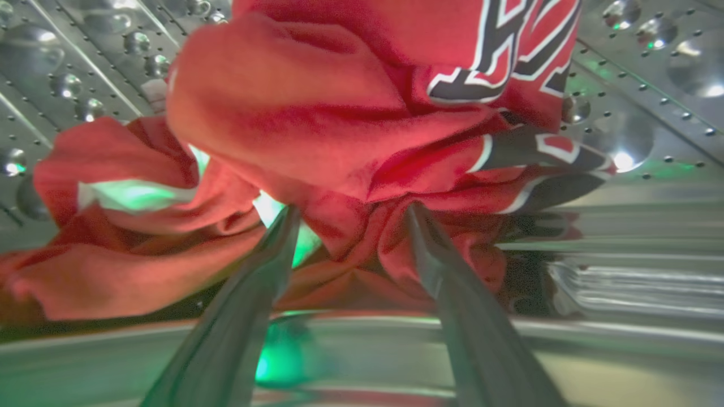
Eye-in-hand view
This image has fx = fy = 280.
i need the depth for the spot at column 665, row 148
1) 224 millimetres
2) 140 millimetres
1
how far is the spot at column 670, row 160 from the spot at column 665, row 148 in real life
11 millimetres.
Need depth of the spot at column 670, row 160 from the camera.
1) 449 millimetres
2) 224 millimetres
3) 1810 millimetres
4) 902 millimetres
2
